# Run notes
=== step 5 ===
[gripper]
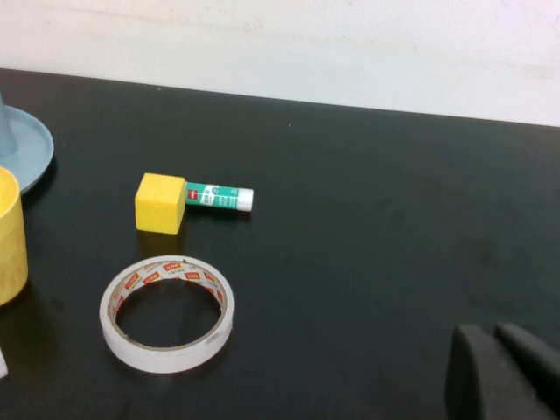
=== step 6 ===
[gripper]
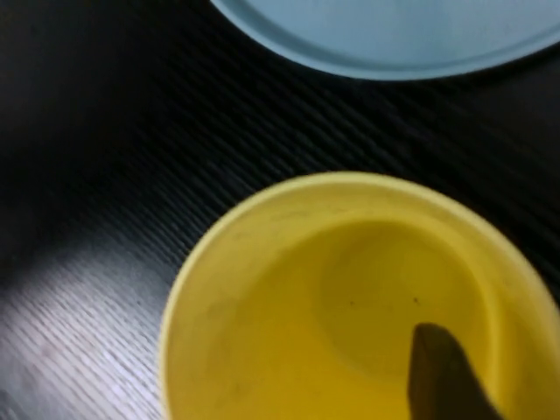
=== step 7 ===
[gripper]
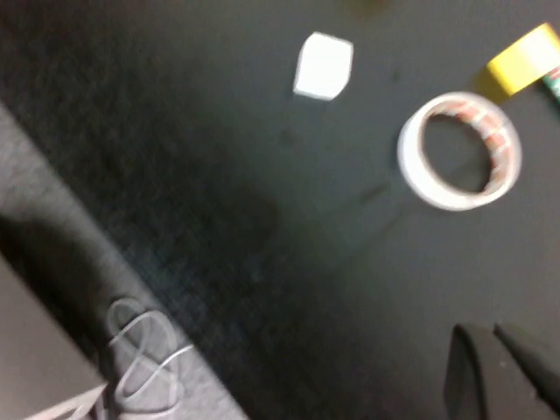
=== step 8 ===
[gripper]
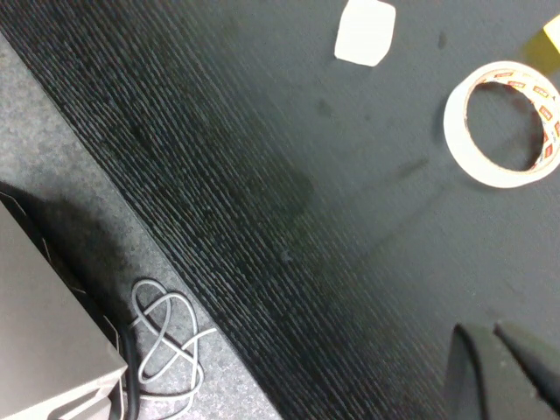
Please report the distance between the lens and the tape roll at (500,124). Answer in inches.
16.3 inches

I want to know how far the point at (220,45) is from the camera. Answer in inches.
14.8 inches

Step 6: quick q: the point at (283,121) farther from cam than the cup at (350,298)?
yes

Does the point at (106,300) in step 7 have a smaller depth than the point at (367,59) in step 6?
no

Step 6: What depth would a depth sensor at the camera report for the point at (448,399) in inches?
3.3 inches

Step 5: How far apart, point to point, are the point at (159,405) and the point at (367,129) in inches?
16.4 inches

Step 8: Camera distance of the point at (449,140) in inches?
15.7 inches

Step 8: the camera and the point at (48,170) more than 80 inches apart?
no

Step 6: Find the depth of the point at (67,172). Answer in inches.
9.8 inches

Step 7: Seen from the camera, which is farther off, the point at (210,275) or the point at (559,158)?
the point at (559,158)

